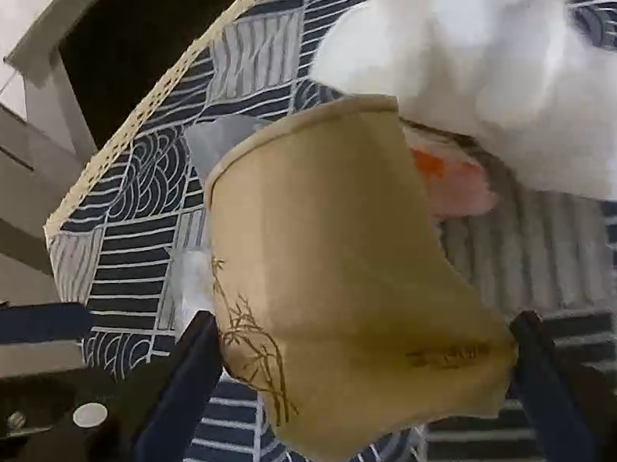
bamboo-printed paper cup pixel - (344,261)
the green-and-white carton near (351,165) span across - Not found
